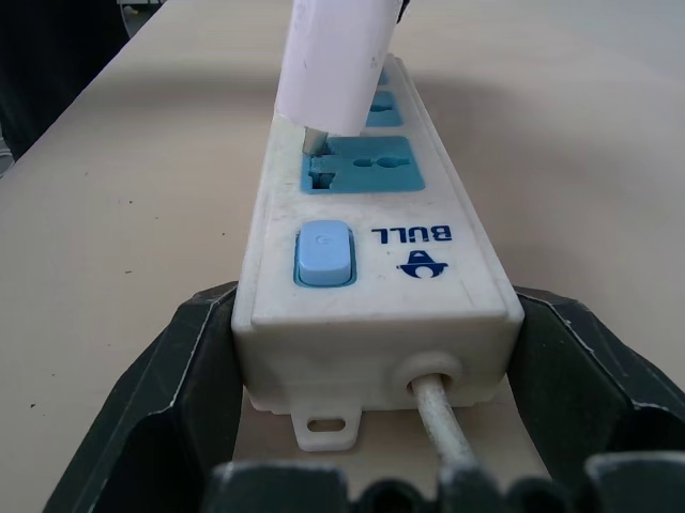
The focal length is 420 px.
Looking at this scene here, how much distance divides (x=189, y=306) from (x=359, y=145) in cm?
7.3

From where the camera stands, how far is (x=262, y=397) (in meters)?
0.087

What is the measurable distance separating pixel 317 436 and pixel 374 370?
0.080 ft

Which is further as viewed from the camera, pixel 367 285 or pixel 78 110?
pixel 78 110

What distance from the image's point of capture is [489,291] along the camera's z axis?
0.080 meters

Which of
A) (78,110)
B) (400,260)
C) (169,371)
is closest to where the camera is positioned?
(169,371)

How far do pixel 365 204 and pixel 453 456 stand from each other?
0.186 feet

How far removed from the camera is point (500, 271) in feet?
0.279

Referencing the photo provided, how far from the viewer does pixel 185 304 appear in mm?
76

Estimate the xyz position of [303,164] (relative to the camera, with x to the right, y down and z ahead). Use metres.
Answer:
(-0.009, -0.025, 0.117)

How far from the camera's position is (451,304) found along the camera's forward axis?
0.255ft

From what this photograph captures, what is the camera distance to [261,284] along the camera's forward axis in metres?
0.082

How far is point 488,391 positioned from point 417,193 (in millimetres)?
48

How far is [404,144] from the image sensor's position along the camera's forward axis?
0.411 ft

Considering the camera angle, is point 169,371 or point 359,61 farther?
point 359,61

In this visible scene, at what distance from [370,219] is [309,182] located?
0.022 meters

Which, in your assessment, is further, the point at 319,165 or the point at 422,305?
the point at 319,165

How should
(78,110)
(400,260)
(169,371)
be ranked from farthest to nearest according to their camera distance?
(78,110)
(400,260)
(169,371)

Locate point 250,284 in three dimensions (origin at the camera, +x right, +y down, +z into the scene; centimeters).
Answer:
(-1.7, 0.6, 8.3)

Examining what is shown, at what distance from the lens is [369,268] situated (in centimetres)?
8.5

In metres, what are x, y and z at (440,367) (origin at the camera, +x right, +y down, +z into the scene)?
(0.020, 0.021, 0.081)

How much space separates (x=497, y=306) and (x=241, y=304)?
0.047 metres

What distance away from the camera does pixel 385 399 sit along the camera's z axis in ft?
0.292
